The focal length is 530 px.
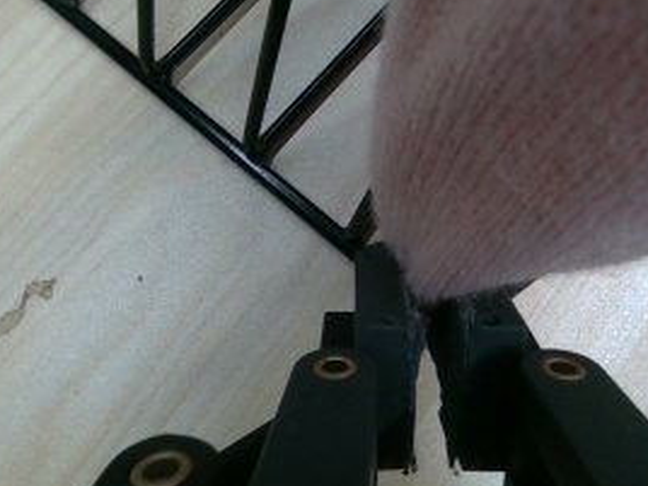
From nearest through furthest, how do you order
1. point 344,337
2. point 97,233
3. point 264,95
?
point 344,337 → point 264,95 → point 97,233

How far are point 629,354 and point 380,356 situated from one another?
0.260ft

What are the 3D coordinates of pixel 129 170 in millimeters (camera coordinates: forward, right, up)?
(133, -47, 18)

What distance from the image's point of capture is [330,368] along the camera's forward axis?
0.074 meters

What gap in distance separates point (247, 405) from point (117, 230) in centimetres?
5.2

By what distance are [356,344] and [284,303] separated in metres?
0.050

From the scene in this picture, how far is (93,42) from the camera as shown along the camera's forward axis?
13.9 centimetres

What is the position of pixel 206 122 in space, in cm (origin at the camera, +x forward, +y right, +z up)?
(13.2, -2.8, 3.0)

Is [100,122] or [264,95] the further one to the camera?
[100,122]

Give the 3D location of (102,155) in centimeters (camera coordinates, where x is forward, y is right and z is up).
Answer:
(13.4, -5.4, 2.1)

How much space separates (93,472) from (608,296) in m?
0.128

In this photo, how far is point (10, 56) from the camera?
0.461 feet

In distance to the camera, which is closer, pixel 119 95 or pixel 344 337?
pixel 344 337

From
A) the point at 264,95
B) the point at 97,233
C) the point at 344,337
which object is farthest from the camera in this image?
the point at 97,233

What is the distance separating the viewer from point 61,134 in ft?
0.446

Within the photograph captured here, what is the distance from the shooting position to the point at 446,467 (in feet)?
0.388

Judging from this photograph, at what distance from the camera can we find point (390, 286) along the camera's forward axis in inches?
3.39

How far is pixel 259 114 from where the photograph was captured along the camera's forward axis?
0.115 meters

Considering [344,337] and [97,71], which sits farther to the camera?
[97,71]

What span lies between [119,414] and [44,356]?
0.022 m

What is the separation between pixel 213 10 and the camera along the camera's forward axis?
0.138 meters

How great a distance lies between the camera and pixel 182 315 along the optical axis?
0.127 meters

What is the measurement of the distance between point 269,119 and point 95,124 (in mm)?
43
